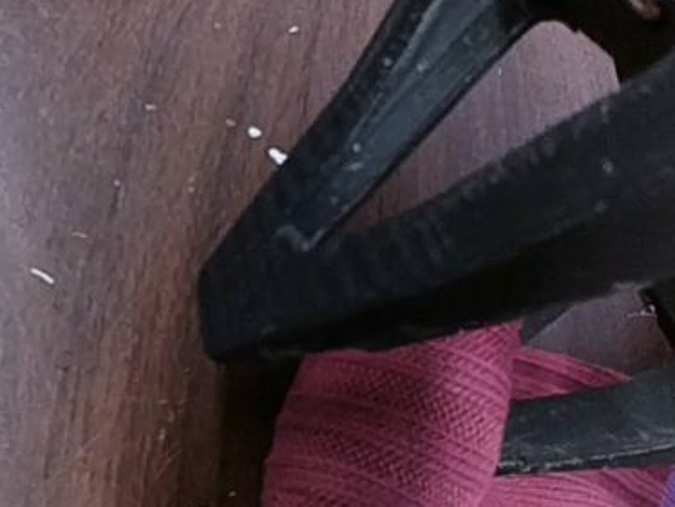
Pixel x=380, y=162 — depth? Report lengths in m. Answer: Estimated at 0.075 m.
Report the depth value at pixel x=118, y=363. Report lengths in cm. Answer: The camera is 9.7 cm from pixel x=118, y=363.
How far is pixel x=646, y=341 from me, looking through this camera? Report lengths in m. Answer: 0.162 m or so.
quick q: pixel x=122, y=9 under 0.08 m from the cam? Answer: no
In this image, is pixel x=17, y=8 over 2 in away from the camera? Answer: yes
